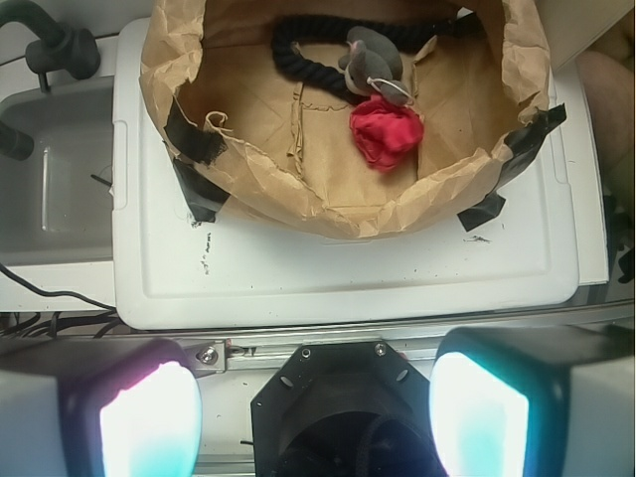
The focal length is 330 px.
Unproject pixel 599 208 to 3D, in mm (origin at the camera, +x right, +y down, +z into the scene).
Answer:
(276, -33, 280)

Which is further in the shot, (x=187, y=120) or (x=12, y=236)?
(x=12, y=236)

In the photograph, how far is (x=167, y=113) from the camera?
0.539 ft

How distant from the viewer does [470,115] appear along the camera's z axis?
0.284 meters

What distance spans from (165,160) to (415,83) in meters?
0.233

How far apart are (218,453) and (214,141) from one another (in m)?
0.288

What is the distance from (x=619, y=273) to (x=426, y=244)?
0.625ft

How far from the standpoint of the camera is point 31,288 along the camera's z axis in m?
0.315

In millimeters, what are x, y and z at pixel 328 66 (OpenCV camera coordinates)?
(23, -154, 280)

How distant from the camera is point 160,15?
183 mm

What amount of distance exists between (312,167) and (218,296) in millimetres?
139

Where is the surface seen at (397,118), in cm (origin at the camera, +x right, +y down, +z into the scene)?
(7.3, -9.5, 24.8)

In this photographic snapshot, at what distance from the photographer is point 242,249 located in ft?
0.939

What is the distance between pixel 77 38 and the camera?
0.287 meters

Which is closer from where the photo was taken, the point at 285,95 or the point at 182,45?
the point at 182,45

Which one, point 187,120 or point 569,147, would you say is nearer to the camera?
point 187,120

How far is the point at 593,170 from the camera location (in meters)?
0.282

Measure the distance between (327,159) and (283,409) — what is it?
21.2 centimetres

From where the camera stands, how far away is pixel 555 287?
276 millimetres

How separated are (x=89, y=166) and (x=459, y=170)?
0.346 metres

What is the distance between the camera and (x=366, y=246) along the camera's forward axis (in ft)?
0.927
